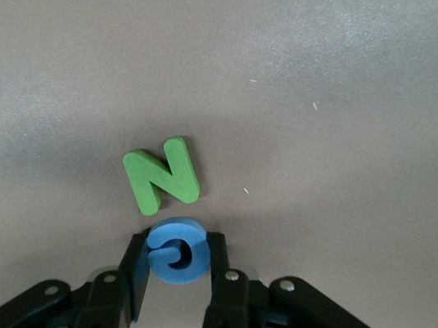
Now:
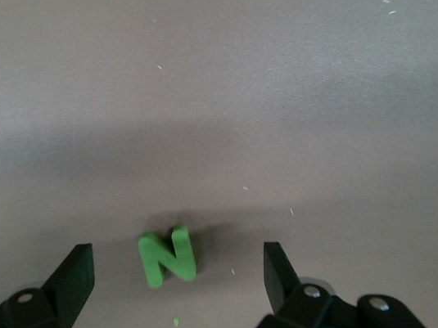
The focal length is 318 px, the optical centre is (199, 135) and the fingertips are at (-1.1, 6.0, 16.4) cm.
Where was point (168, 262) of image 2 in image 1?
[162, 181]
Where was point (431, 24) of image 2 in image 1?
out of view
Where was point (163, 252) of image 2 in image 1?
[155, 169]
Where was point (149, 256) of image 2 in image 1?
[138, 175]
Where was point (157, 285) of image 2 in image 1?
[152, 212]
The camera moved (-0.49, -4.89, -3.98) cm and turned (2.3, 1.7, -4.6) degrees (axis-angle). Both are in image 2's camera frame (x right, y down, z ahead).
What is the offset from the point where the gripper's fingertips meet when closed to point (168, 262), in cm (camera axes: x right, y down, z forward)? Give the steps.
In image 1: (162, 181)
Lens distortion: small
With the camera's turn undone = (162, 181) rotated by (-2.3, -1.7, 4.6) degrees = (148, 191)
Disparity in y = 191 − 262 = -71 px
Pixels from centre = 191 − 135 = 56 px
Depth = (focal length × move down − pixels from centre × move ahead) / disparity = (318 × (-4.89) − 56 × (-3.98)) / (-71) = (-1555.02 − (-222.88)) / (-71) = -1332.14 / (-71) = 18.8 cm
Right of the camera = (x − centre x) × depth / focal length = (168 − 199) × 18.8 / 318 = -1.8 cm
Down from the camera = (y − centre y) × depth / focal length = (262 − 135) × 18.8 / 318 = 7.5 cm
From the fingertips = (right, down, depth) − fingertips = (-1.8, 7.5, 18.8) − (-1.1, 6.0, 16.4) = (-0.7, 1.5, 2.4) cm
Between the fingers? no
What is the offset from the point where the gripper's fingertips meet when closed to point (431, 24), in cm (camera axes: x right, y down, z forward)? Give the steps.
In image 1: out of view, so can't triangulate
Depth ≈ 17.9 cm
Right of the camera ≈ 13.3 cm
Down from the camera ≈ -6.3 cm
From the fingertips = (right, down, depth) − fingertips = (13.3, -6.3, 17.9) − (-1.1, 6.0, 16.4) = (14.4, -12.3, 1.5) cm
Between the fingers? no
